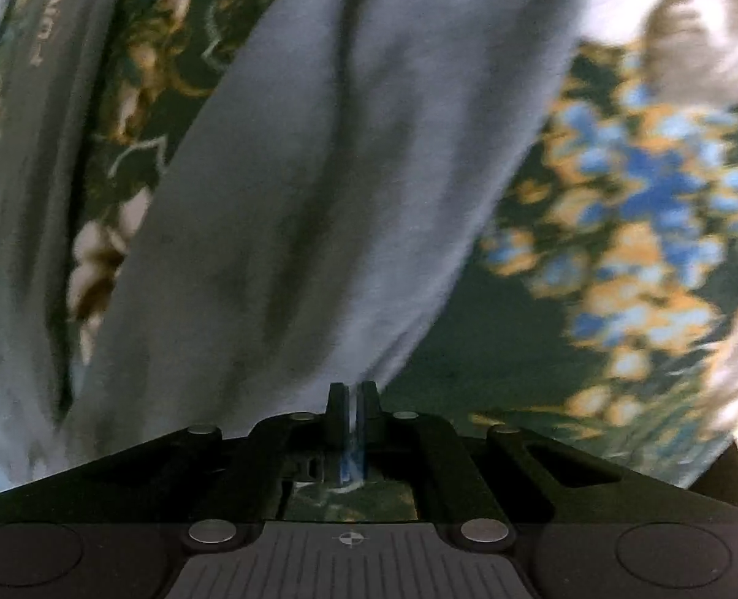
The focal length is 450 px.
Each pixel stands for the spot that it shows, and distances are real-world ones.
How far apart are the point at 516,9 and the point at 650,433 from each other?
14.9 cm

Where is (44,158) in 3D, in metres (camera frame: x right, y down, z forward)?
(-0.239, -0.103, 0.265)

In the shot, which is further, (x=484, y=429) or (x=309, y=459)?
(x=484, y=429)

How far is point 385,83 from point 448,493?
0.12 meters

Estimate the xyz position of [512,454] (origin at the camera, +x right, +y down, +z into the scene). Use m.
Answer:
(0.027, 0.029, 0.079)

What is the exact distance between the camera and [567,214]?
131mm

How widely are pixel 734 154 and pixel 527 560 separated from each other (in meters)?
0.14

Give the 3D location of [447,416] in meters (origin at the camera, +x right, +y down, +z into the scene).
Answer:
(0.029, 0.043, 0.163)

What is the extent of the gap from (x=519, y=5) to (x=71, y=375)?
352 millimetres

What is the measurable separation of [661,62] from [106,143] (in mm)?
267

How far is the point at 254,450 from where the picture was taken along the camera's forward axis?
8.1cm

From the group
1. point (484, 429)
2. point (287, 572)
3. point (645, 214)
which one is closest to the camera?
point (287, 572)

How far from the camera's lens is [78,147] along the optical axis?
0.764ft

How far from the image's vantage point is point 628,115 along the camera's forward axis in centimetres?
11.6

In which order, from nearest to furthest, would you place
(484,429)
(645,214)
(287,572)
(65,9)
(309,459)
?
(287,572) < (309,459) < (645,214) < (484,429) < (65,9)

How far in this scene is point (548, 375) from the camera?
145 millimetres

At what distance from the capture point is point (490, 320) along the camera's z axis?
149 millimetres

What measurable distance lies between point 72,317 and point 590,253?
0.31 meters

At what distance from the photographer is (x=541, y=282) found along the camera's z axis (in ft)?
0.46

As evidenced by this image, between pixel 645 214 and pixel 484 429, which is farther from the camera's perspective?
pixel 484 429

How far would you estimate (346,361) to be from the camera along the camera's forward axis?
146mm

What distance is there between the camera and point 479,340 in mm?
152

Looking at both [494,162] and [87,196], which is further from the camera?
[87,196]
